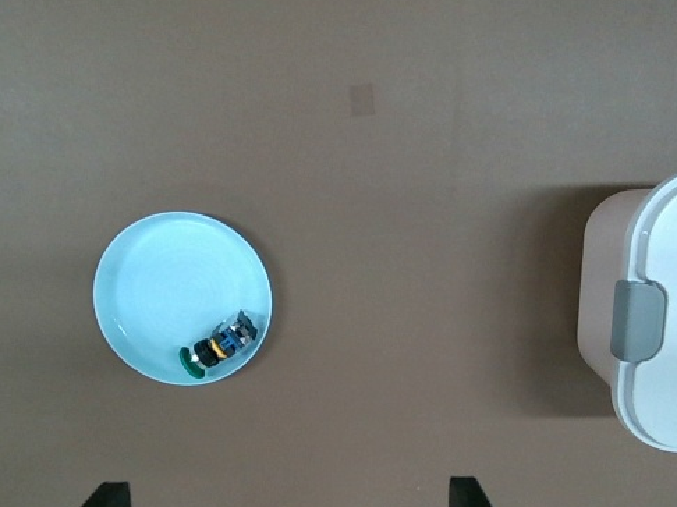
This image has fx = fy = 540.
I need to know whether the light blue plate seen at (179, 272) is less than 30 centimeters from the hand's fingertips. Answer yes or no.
No
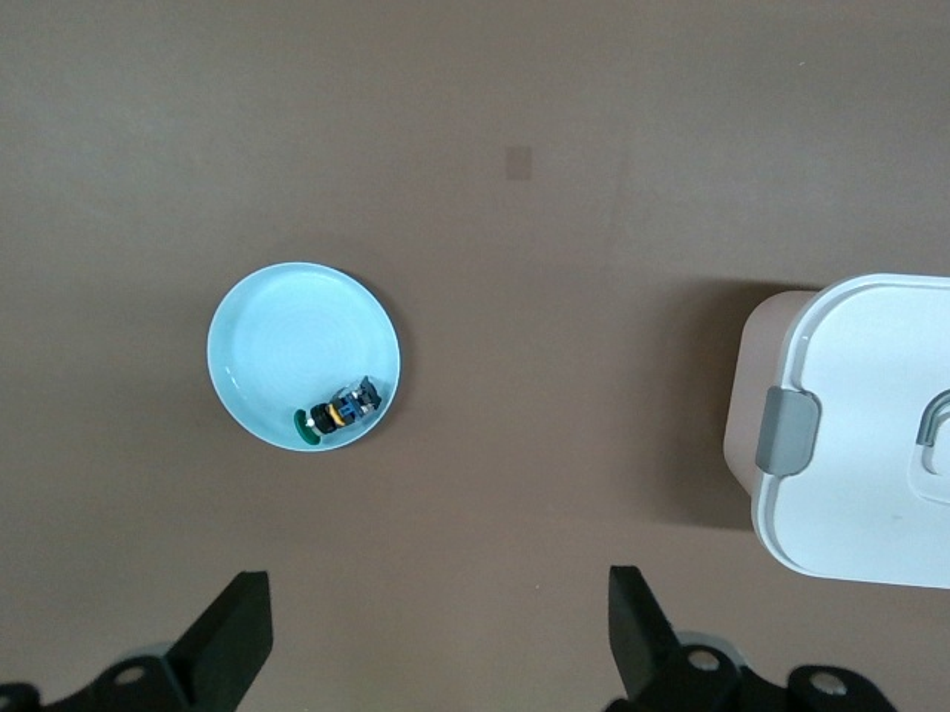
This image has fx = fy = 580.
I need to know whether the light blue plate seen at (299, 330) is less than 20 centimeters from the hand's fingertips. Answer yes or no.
No
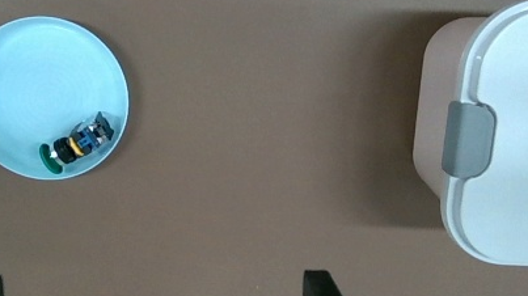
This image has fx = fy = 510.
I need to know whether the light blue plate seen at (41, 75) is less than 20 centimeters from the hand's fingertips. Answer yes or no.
No
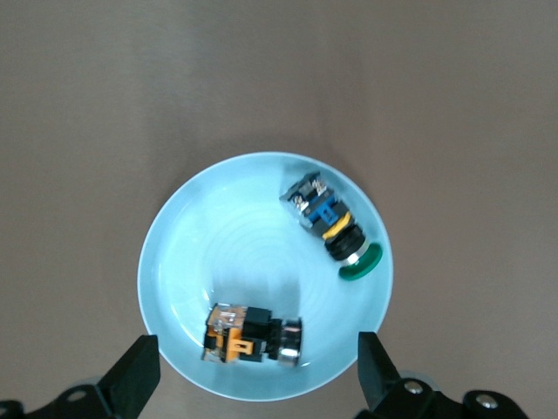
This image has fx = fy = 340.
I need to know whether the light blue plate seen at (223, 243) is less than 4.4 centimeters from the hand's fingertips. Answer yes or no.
No
